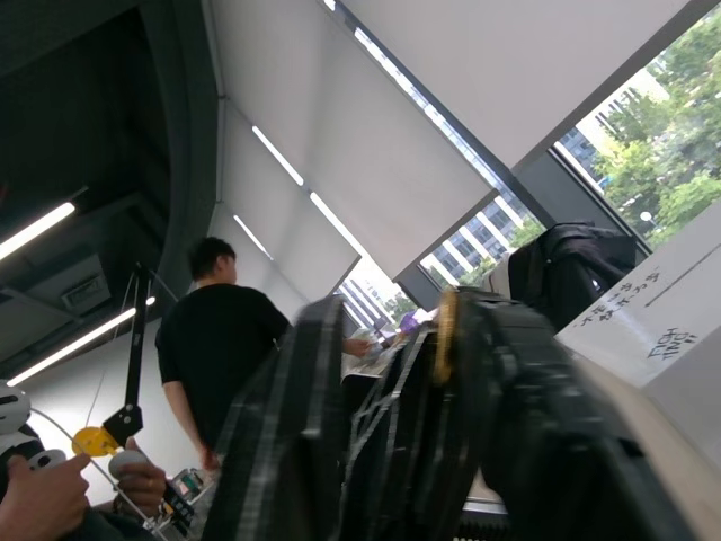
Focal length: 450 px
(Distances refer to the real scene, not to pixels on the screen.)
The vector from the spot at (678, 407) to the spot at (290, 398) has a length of 24.0 cm.
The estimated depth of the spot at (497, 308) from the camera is 8.2 cm.
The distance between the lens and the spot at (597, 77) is 84.7 cm.
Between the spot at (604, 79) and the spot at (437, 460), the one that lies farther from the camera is the spot at (604, 79).
